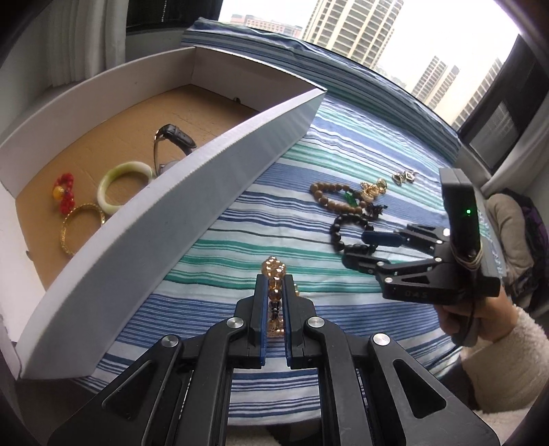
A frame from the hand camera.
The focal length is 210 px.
Q: distance between point (202, 197) and point (98, 305)? In centimetres, please. Roughly is fine. 12 centimetres
For the log: distance between point (267, 367) and point (324, 190)? In centimetres, please. Roughly is fine. 24 centimetres
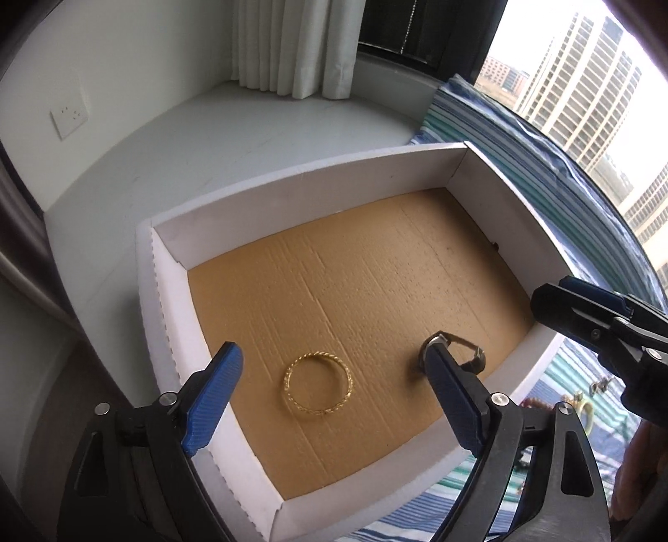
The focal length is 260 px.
Q: distance between point (483, 106) and point (414, 478)? In centimetres, please. Roughly is fine. 70 centimetres
For the log: distance between point (246, 386) and point (431, 362)? In centimetres, please. Roughly is fine. 20 centimetres
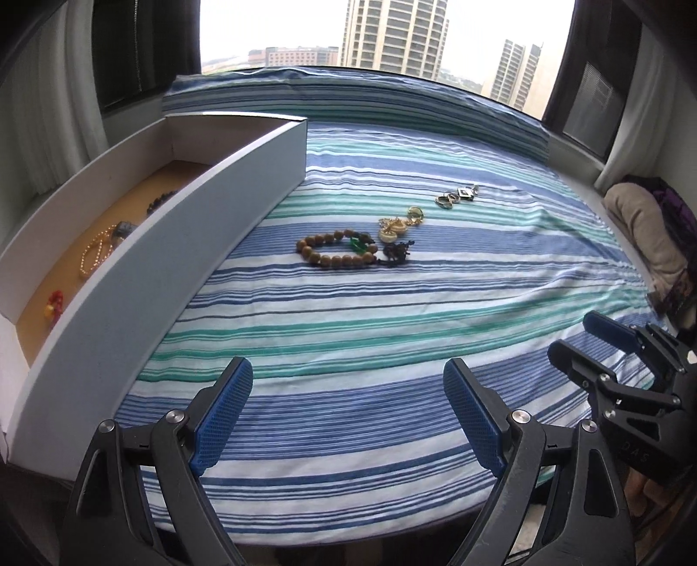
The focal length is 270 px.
Q: distance between point (314, 352) and point (131, 234)? In centimetres, please. Roughly is fine. 18 centimetres
For the log: distance between point (183, 256) and point (239, 432)? In centimetres, please. Roughly is fine. 15 centimetres
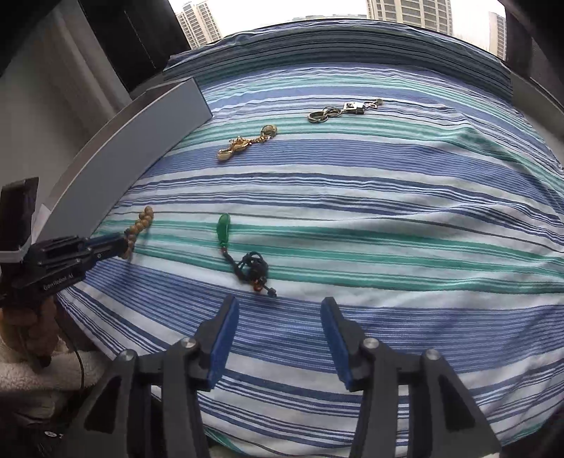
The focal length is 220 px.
Q: distance between point (298, 255) and point (433, 177)? In centimetres, please. Roughly is fine. 17 centimetres
For the log: distance between point (182, 193) and point (184, 252)? In centimetres, please. Roughly is fine. 9 centimetres
